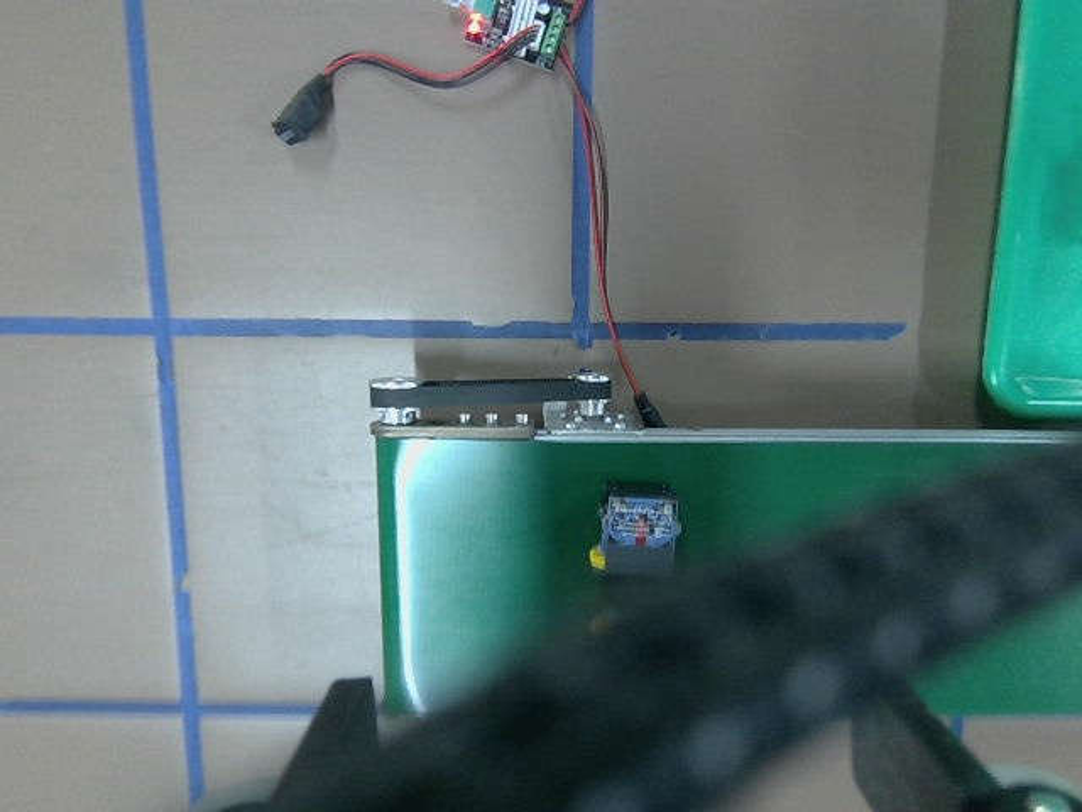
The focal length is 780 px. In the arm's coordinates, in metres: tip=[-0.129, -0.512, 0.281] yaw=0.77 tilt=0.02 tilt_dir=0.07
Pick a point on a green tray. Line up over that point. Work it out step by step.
Green tray: pixel (1035, 303)
Spot straight below the gripper: (606, 690)
Gap right in the image ≈ 0.271 m
Gap up in the image ≈ 0.074 m
Image right, in the arm's axes = (cos(yaw), sin(yaw)) = (cos(0.77), sin(0.77)) = (0.718, 0.696)
Image up, in the arm's axes = (-sin(yaw), cos(yaw)) = (-0.696, 0.718)
Move = gap right · image right + gap up · image up = 0.271 · (0.718, 0.696) + 0.074 · (-0.696, 0.718) = (0.143, 0.242) m
New position = tip + move = (-0.129, -0.512) + (0.143, 0.242) = (0.014, -0.270) m
Length of the move = √(0.143² + 0.242²) = 0.281 m
Lined up before moving (within 0.02 m)? 0.281 ≥ 0.02, so no
